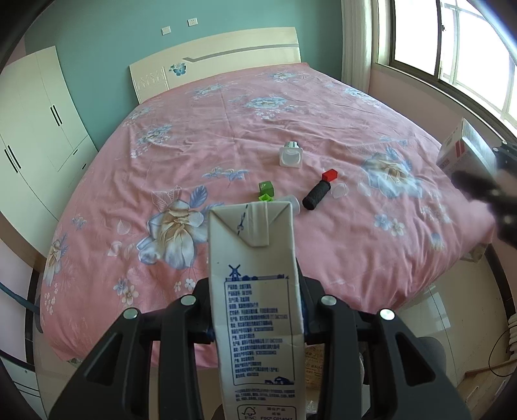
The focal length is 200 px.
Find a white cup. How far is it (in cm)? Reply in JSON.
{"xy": [290, 156], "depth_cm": 52.0}
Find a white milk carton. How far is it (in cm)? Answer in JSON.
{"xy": [254, 290], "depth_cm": 7.4}
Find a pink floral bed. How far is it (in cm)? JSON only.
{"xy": [226, 129], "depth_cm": 74.3}
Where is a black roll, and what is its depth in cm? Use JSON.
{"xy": [316, 195], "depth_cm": 42.5}
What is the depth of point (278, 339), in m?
0.067
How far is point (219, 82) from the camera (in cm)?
138.1
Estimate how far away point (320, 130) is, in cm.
65.7
